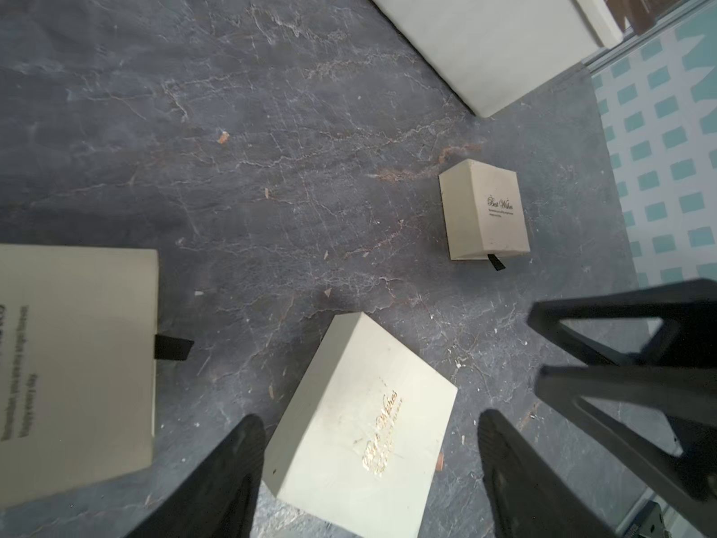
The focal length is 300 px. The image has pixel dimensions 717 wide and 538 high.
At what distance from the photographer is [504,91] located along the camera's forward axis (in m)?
0.29

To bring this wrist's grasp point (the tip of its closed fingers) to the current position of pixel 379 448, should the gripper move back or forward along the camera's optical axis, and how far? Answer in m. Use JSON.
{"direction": "forward", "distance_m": 0.069}

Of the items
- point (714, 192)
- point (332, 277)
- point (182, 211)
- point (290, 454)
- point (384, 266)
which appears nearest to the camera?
point (290, 454)

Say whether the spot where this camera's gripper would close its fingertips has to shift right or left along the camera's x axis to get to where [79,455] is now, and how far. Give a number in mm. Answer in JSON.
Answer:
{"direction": "left", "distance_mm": 98}

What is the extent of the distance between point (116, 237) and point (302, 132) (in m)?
0.13

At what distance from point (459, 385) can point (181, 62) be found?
0.29 m

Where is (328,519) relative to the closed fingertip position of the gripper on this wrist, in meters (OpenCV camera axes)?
(-0.018, 0.063, 0.050)

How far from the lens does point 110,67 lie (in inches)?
6.34

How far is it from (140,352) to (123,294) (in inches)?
0.86

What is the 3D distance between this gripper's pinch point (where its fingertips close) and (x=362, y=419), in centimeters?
7.2

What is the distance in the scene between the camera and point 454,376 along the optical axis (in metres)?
0.26

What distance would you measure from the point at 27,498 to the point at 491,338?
302 mm

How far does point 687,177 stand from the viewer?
20.75 inches

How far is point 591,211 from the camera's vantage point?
1.599 feet

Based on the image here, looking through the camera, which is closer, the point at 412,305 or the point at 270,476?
the point at 270,476

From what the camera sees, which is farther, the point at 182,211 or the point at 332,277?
the point at 332,277

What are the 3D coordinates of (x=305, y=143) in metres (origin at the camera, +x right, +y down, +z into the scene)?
(-0.037, -0.085, 0.216)

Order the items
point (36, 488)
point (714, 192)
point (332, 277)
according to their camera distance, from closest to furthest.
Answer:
point (36, 488) → point (332, 277) → point (714, 192)

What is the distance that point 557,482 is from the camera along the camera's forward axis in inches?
2.61

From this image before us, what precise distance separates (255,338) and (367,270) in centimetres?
9.0

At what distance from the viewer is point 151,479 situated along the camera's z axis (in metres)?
0.14

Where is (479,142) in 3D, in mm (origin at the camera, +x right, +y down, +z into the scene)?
(140, -137, 338)

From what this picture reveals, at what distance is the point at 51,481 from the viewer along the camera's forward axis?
102 mm

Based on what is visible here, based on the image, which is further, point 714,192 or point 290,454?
point 714,192

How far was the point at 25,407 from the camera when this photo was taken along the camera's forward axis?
0.10 meters

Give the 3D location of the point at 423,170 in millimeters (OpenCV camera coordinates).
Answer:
(61, -87, 278)

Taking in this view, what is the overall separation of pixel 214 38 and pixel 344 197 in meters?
0.12
